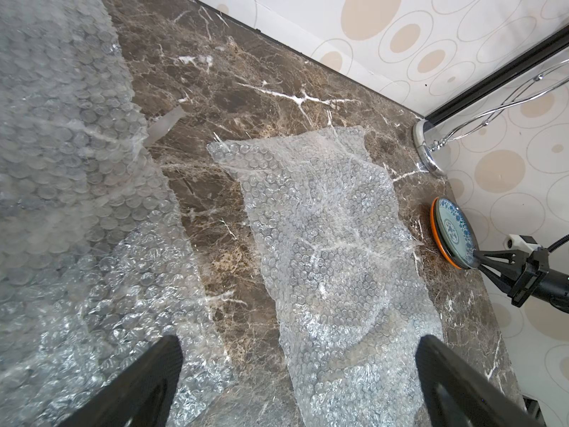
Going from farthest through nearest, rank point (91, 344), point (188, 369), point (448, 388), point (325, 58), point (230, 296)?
point (325, 58) > point (230, 296) > point (188, 369) > point (91, 344) > point (448, 388)

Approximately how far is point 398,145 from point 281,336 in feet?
1.511

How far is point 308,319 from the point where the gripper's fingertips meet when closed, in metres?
0.186

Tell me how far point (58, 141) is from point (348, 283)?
0.321m

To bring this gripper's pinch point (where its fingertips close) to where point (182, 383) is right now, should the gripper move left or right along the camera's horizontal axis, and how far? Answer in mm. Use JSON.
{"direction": "left", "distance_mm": 83}

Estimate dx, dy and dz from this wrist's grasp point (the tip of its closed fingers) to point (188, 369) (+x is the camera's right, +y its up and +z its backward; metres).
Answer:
(-0.081, -0.065, -0.098)

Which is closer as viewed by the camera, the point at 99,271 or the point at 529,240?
the point at 99,271

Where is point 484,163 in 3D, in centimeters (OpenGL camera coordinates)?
(54.9, 12.7, -62.6)

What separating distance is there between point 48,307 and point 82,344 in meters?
0.031

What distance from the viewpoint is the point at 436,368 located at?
0.261 feet

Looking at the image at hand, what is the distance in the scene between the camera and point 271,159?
0.289 metres

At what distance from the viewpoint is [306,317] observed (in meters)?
0.269

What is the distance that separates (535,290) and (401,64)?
0.498 metres

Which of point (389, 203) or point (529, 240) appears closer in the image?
point (389, 203)

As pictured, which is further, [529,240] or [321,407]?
[529,240]

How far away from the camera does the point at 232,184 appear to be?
27.0cm

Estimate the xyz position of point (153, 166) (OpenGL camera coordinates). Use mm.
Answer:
(-119, 40, -227)

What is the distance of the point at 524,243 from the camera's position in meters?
0.471

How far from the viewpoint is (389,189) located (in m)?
0.422

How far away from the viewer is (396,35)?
459mm

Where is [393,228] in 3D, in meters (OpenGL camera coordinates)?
(0.190, -0.025, -0.406)

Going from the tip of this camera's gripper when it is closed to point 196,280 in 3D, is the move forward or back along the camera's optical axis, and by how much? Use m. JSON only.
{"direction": "forward", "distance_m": 0.117}

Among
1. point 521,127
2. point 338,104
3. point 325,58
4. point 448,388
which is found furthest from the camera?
point 521,127

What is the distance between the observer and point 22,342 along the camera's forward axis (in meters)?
0.154

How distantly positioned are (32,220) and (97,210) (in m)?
0.035

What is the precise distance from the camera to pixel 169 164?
23.9 centimetres
